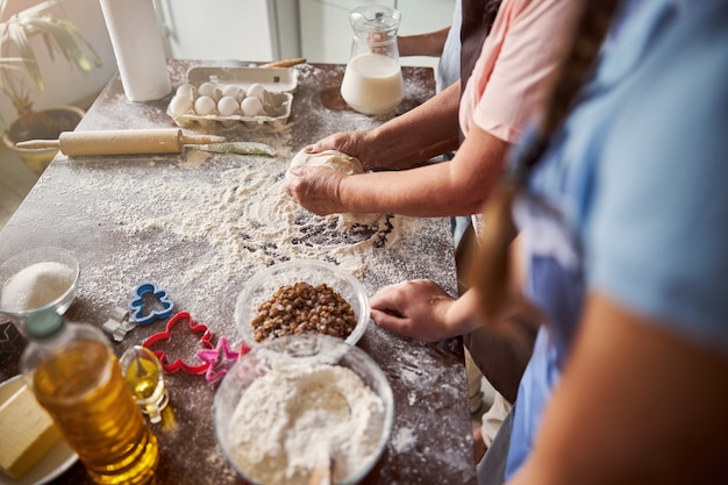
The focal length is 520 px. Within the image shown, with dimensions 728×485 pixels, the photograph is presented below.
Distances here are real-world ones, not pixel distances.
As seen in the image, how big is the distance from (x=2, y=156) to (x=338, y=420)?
2.87 m

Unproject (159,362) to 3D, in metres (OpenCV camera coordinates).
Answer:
(-0.34, 0.20, 0.86)

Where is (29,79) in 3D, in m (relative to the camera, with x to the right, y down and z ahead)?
(-1.67, -0.81, 2.58)

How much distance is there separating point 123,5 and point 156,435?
116cm

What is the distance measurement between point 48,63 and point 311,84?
1.88 meters

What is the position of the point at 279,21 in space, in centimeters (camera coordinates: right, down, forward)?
(-45, -118, 276)

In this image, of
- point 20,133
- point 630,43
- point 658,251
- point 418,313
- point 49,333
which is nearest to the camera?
point 658,251

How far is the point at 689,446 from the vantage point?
1.14ft

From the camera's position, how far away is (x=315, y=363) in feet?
2.60

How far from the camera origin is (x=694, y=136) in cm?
32

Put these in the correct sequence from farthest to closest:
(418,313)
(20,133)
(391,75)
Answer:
(20,133), (391,75), (418,313)

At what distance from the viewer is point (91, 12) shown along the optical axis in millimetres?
2859

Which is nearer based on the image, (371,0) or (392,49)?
(392,49)

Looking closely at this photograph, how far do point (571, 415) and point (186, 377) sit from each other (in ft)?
2.22

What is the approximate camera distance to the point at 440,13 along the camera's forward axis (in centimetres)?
247

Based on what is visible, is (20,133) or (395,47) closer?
(395,47)

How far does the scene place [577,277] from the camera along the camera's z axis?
0.42 m

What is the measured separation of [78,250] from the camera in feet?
3.60

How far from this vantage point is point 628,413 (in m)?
0.36

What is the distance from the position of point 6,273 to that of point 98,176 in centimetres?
36

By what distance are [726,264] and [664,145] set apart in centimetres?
8

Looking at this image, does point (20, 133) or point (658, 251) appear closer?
point (658, 251)

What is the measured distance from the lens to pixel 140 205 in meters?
1.22
